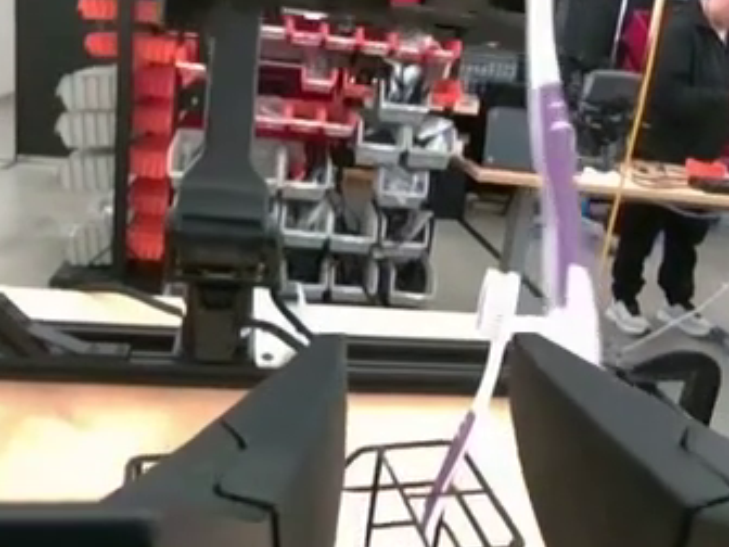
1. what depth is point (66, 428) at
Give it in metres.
0.484 m.
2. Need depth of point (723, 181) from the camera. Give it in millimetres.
2459 mm.
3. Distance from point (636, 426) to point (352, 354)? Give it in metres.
0.550 m.
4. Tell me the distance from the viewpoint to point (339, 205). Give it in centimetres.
232.1 cm.
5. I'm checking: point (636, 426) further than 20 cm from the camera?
No.
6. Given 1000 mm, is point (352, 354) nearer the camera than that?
Yes.
